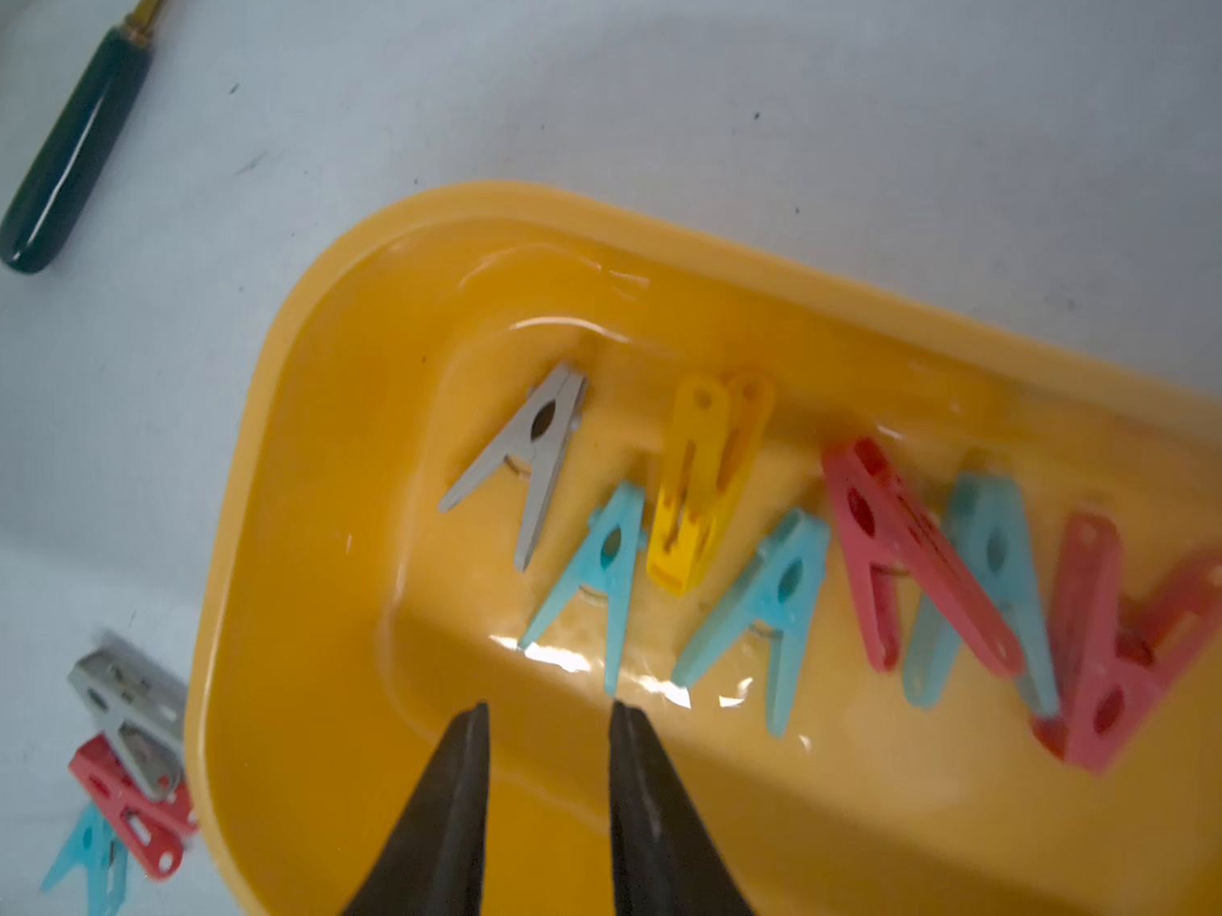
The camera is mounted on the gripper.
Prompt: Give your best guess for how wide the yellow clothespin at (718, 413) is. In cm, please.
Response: 2.1 centimeters, roughly.

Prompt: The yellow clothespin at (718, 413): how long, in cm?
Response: It measures roughly 5.5 centimeters.

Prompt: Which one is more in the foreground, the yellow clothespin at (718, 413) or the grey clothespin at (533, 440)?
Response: Pretty sure it's the yellow clothespin.

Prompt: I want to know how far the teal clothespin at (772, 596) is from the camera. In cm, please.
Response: Approximately 14.2 centimeters.

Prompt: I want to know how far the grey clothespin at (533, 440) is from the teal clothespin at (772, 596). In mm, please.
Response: I'd say 74 millimeters.

